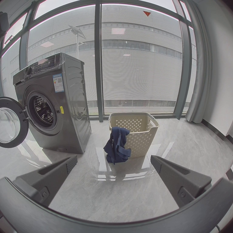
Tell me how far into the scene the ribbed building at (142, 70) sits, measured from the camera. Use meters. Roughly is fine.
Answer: 1.07 m
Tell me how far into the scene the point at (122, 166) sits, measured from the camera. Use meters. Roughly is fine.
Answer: 0.59 m
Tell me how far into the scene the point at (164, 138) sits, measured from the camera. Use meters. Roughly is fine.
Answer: 0.89 m
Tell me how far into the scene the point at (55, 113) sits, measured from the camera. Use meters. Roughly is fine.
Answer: 0.47 m
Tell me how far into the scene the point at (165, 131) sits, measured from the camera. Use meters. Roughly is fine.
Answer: 1.02 m
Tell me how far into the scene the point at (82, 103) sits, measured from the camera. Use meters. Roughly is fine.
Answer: 0.69 m
